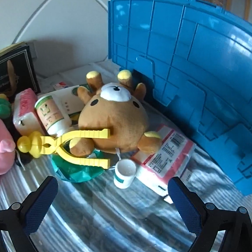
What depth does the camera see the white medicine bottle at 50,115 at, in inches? roughly 8.5 inches
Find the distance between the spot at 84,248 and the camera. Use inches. roughly 5.5 inches
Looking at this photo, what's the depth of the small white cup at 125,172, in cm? roughly 18.8 centimeters
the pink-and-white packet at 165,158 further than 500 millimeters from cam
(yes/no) no
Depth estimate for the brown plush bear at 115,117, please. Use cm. roughly 19.1 centimeters
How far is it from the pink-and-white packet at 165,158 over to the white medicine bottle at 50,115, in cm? roughly 21.4 centimeters
